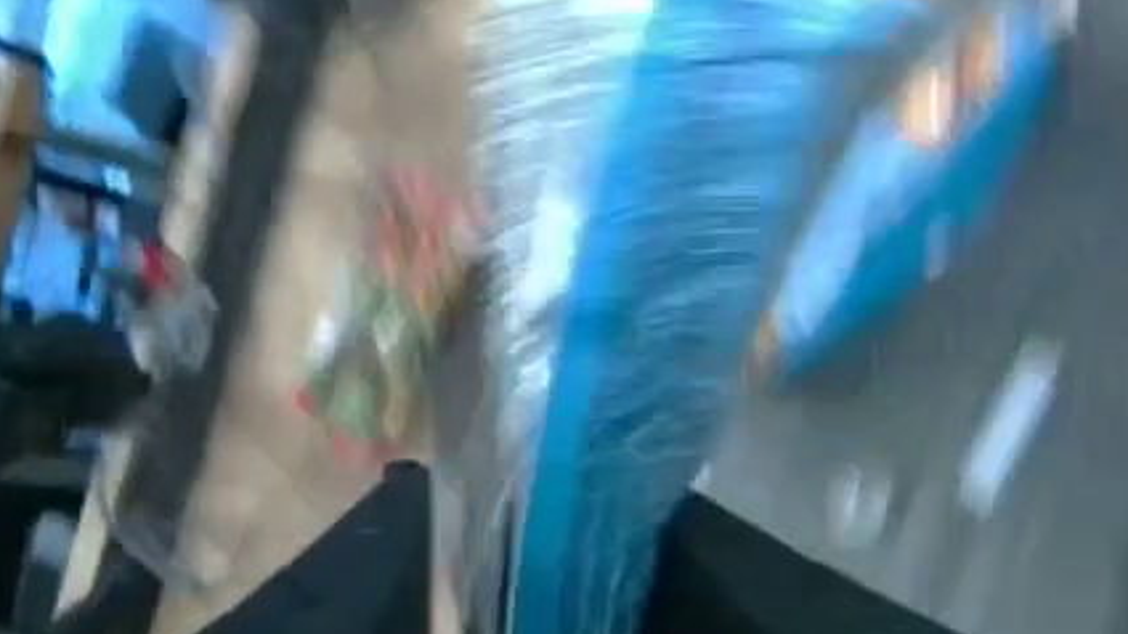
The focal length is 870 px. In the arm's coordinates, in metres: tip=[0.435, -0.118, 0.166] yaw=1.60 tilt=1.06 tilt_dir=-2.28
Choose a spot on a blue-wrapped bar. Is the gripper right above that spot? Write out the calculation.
Blue-wrapped bar: at (558, 497)
Where the gripper would land: (1059, 551)
Error right in the image ≈ 0.018 m (measured parallel to the ground, though from here the point appears left of the landing spot)
Error up in the image ≈ -0.002 m
Image right, in the arm's axes = (cos(yaw), sin(yaw)) = (cos(1.60), sin(1.60)) = (-0.029, 1.000)
Image up, in the arm's axes = (-sin(yaw), cos(yaw)) = (-1.000, -0.029)
Move = error right · image right + error up · image up = 0.018 · (-0.029, 1.000) + (-0.002) · (-1.000, -0.029) = (0.001, 0.018) m
New position = tip + move = (0.435, -0.118) + (0.001, 0.018) = (0.436, -0.100) m
Distance to move = √(0.001² + 0.018²) = 0.018 m
Lined up (within 0.02 m)? 0.018 < 0.02, so yes
